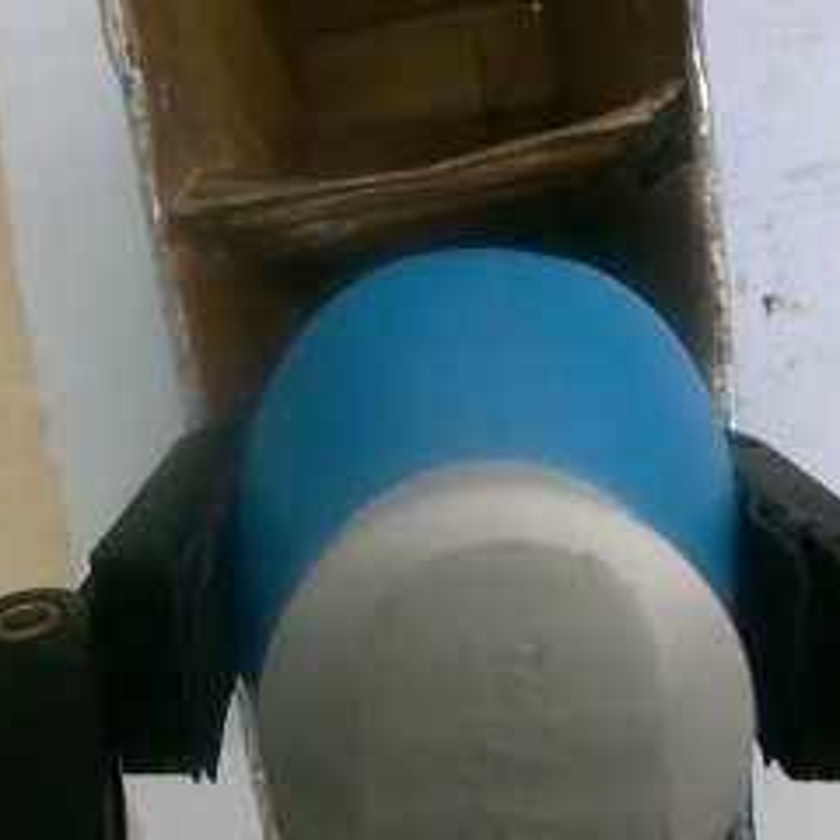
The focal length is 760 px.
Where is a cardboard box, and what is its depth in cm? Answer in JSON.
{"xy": [369, 131], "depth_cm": 29.9}
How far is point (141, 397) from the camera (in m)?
0.330
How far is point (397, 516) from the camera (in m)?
0.065
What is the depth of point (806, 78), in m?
0.286
